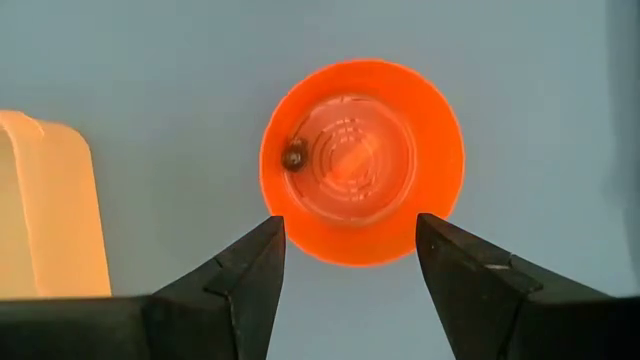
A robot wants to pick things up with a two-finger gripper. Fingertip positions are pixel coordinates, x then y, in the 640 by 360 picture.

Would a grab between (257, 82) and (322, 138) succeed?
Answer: Yes

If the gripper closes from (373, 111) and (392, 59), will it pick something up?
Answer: Yes

